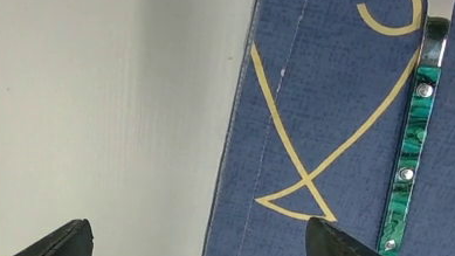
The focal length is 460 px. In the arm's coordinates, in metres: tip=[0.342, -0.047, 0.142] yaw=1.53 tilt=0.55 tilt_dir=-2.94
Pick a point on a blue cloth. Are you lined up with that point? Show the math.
Blue cloth: at (326, 66)
Spot straight below the gripper: (231, 135)
Error right in the picture ≈ 0.049 m
Error up in the picture ≈ 0.040 m
Picture right, in the arm's axes = (cos(yaw), sin(yaw)) = (cos(1.53), sin(1.53)) = (0.041, 0.999)
Picture up, in the arm's axes = (-sin(yaw), cos(yaw)) = (-0.999, 0.041)
Move = error right · picture right + error up · picture up = 0.049 · (0.041, 0.999) + 0.040 · (-0.999, 0.041) = (-0.038, 0.051) m
Target = tip + move = (0.342, -0.047) + (-0.038, 0.051) = (0.304, 0.004) m
Distance to move = √((-0.038)² + 0.051²) = 0.064 m
Lined up (within 0.02 m)? 0.064 ≥ 0.02, so no
